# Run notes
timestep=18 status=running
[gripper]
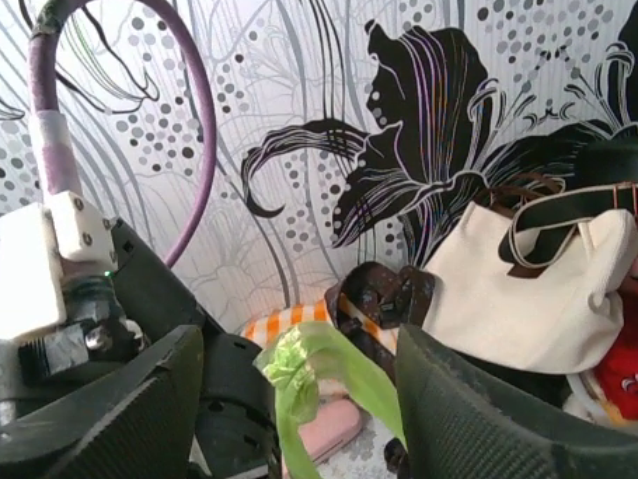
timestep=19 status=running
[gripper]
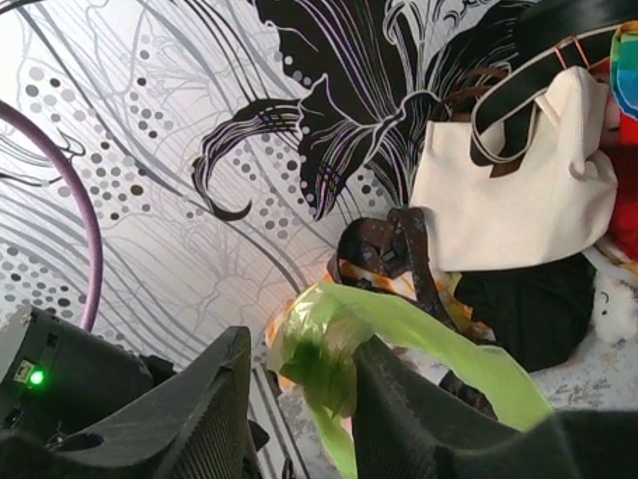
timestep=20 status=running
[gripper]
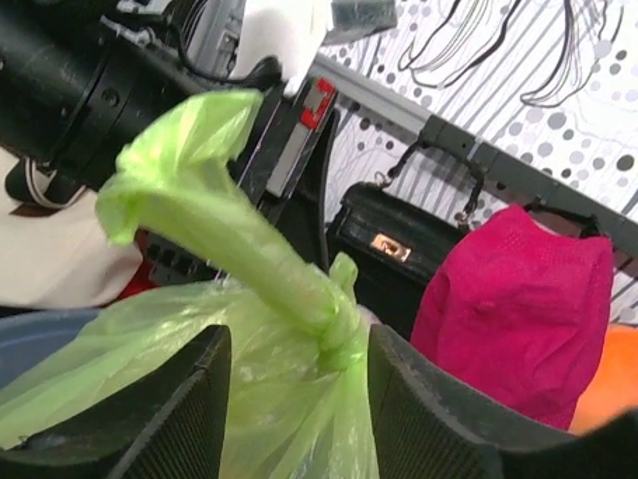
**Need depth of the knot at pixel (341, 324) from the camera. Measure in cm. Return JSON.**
{"answer_cm": 19.4}

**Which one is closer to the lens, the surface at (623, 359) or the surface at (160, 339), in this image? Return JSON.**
{"answer": "surface at (160, 339)"}

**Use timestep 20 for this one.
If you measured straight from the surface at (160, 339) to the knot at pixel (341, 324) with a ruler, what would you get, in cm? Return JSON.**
{"answer_cm": 6.6}

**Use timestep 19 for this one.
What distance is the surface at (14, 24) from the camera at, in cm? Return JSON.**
{"answer_cm": 54.0}

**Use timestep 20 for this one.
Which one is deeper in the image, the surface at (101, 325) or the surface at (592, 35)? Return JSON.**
{"answer": "surface at (592, 35)"}

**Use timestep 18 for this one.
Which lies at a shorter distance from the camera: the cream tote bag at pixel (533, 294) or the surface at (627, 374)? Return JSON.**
{"answer": "surface at (627, 374)"}

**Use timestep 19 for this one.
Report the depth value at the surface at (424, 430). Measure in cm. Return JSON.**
{"answer_cm": 7.5}

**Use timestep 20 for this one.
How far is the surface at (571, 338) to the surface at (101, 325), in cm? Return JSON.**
{"answer_cm": 39.5}

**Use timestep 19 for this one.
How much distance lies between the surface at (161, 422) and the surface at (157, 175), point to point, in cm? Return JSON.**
{"answer_cm": 64.2}

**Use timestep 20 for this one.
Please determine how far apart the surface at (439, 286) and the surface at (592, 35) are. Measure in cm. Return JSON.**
{"answer_cm": 30.7}

